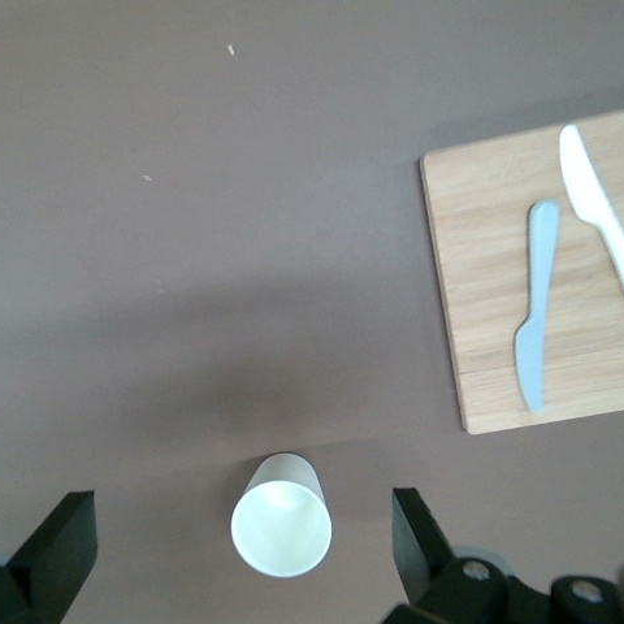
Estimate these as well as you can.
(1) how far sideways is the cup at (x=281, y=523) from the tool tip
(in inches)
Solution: 0.7 inches to the right, approximately.
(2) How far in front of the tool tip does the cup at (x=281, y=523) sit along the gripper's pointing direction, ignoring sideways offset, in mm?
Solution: Roughly 253 millimeters.
